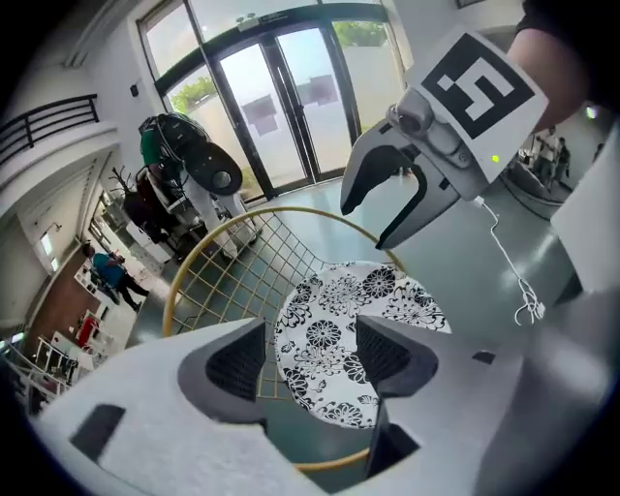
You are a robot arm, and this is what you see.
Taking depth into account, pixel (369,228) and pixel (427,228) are 0.452 m apart.
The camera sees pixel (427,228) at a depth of 0.939 m.
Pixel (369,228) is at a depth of 1.100 m.
